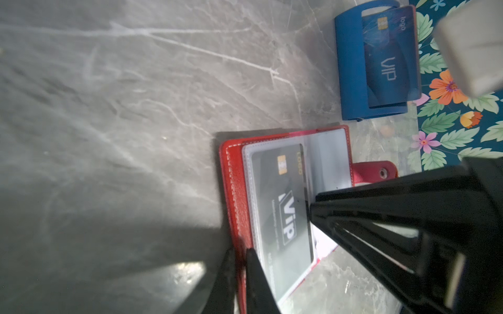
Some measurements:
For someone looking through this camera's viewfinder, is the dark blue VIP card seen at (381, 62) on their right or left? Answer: right
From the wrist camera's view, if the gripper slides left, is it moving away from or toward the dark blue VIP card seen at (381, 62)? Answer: away from
